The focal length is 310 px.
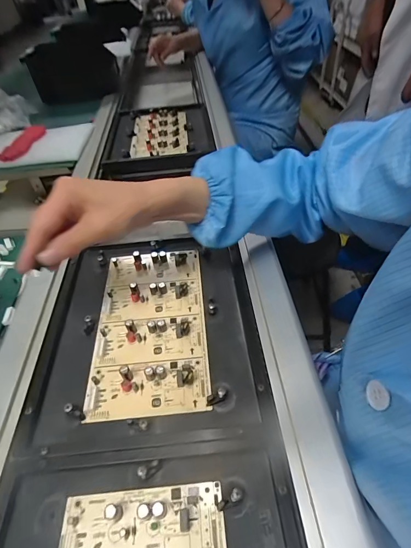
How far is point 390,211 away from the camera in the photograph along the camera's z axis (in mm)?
286

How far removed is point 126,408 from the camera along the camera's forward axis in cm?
30.7

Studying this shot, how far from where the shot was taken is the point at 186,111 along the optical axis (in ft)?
2.71

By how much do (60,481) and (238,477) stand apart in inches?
5.95

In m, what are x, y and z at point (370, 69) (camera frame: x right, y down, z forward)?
(0.549, -0.680, 1.037)

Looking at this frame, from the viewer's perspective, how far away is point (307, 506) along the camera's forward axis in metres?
0.25

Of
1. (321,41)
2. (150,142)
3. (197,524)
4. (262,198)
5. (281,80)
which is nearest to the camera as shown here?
(197,524)

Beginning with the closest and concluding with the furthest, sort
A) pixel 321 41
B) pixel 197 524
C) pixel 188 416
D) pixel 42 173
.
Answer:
pixel 197 524
pixel 188 416
pixel 42 173
pixel 321 41

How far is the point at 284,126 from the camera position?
3.701ft

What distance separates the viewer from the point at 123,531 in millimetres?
243

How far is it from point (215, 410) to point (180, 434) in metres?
0.04

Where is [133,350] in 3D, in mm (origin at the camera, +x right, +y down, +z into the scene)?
(-81, 86, 351)

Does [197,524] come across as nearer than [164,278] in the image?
Yes

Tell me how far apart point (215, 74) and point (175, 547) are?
54.65 inches

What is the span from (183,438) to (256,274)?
0.22 meters

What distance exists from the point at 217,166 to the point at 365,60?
1.04m

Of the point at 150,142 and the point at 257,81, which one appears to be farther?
the point at 257,81

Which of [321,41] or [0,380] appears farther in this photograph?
[321,41]

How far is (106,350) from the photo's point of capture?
0.35 m

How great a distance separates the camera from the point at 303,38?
881 millimetres

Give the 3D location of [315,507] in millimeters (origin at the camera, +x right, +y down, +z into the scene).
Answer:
(86, 183, 245)

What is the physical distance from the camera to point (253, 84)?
3.578ft

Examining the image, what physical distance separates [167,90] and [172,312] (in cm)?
133.8
